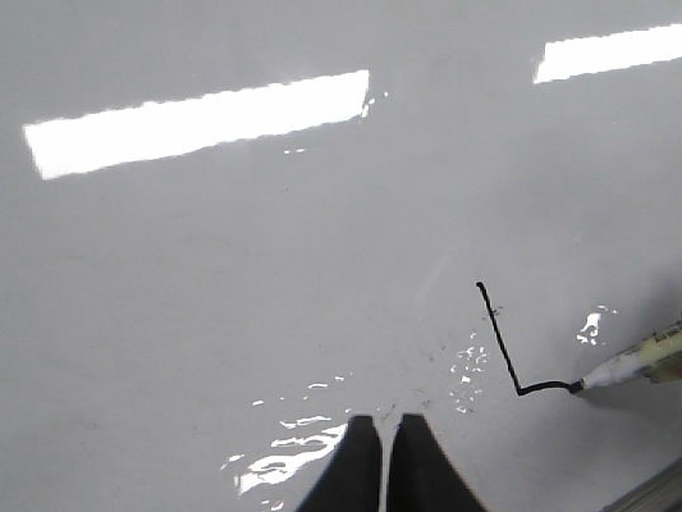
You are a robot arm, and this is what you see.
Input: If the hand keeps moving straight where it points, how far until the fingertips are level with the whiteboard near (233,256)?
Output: approx. 16 centimetres
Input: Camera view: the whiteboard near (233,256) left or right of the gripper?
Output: left
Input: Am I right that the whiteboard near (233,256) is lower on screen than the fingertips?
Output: no
